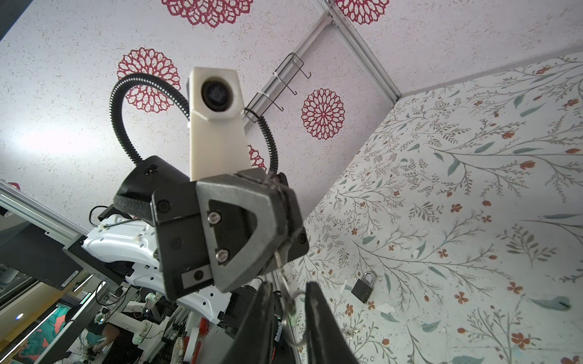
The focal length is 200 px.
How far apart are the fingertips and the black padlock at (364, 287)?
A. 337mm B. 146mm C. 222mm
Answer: A. 337mm
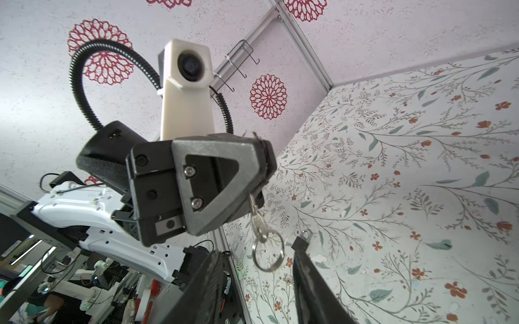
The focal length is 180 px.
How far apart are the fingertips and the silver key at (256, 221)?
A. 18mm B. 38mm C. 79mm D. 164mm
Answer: A. 18mm
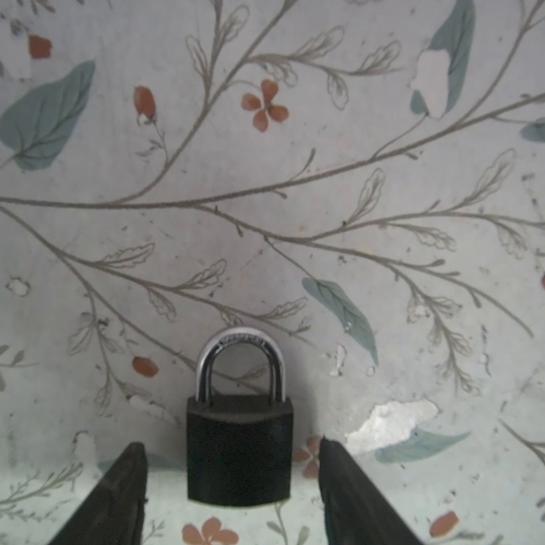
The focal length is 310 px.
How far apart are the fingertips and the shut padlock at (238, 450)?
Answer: 5mm
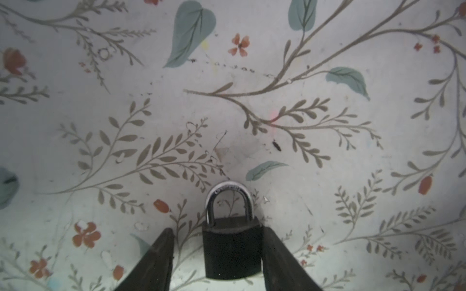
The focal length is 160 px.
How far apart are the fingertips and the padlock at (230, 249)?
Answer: 11mm
